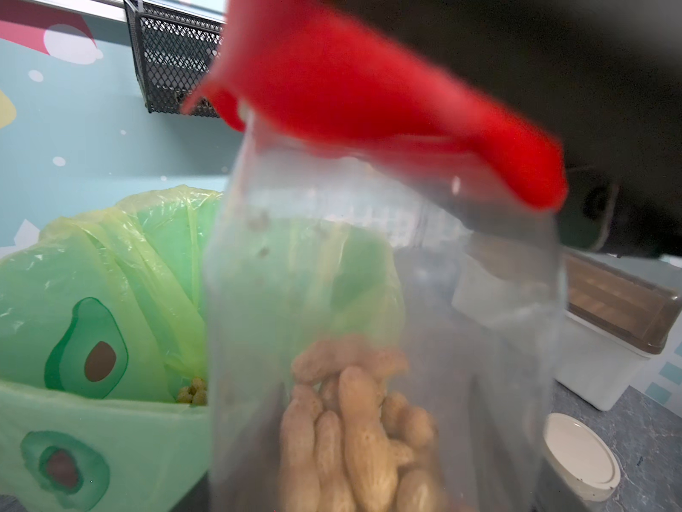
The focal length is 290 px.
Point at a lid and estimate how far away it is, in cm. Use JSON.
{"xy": [628, 306], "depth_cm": 42.1}
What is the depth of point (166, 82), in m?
0.292
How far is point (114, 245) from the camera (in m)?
0.200
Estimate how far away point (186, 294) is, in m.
0.254
